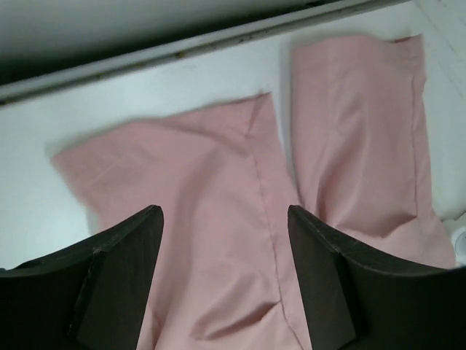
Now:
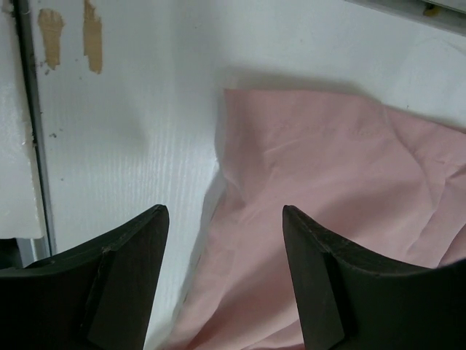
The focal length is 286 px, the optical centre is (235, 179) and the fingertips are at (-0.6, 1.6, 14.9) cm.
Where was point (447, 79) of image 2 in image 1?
[186, 84]
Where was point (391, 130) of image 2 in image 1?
[176, 128]
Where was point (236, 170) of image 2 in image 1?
[85, 196]
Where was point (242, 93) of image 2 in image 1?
[64, 153]
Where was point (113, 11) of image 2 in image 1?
out of view
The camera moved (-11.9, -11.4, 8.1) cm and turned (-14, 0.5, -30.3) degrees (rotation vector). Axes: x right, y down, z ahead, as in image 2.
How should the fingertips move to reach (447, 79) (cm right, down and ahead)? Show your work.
In image 1: (186, 84)
Lens distortion: small
With the camera's turn undone = (186, 84) rotated by (14, -0.5, 30.3) degrees = (259, -14)
Shift in x = 259 - 447 = -188 px
Pixels from centre = 259 - 235 = 24 px
Depth = (focal length · move right - pixels from centre · move ahead) / shift = (286 · (-11.9) - 24 · 8.1) / (-188) = (-3403.4 - 194.4) / (-188) = -3597.8 / (-188) = 19.1 cm
Right of the camera ≈ 14.4 cm
Down from the camera ≈ -6.8 cm
From the fingertips = (right, down, depth) - fingertips = (14.4, -6.8, 19.1) - (-0.6, 1.6, 14.9) = (15.0, -8.4, 4.2) cm
Between the fingers? no
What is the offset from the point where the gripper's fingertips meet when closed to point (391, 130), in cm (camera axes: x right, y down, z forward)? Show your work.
In image 1: (176, 128)
Lens distortion: small
With the camera's turn undone = (176, 128) rotated by (14, -0.5, 30.3) degrees = (224, 28)
Shift in x = 224 - 391 = -167 px
Pixels from centre = 224 - 235 = -11 px
Depth = (focal length · move right - pixels from centre · move ahead) / shift = (286 · (-11.9) - (-11) · 8.1) / (-167) = (-3403.4 - (-89.1)) / (-167) = -3314.3 / (-167) = 19.8 cm
Right of the camera = (x - centre x) · depth / focal length = (391 - 235) · 19.8 / 286 = 10.8 cm
Down from the camera = (y - centre y) · depth / focal length = (130 - 179) · 19.8 / 286 = -3.4 cm
From the fingertips = (right, down, depth) - fingertips = (10.8, -3.4, 19.8) - (-0.6, 1.6, 14.9) = (11.4, -5.0, 4.9) cm
Between the fingers? no
